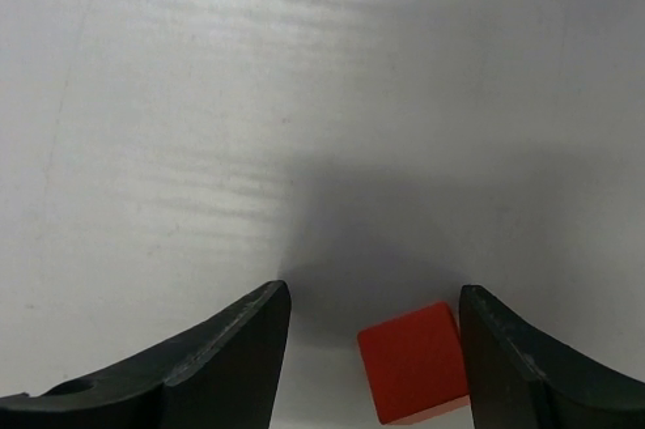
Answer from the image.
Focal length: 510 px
> the red block how wide
Approximately 2.7 cm.
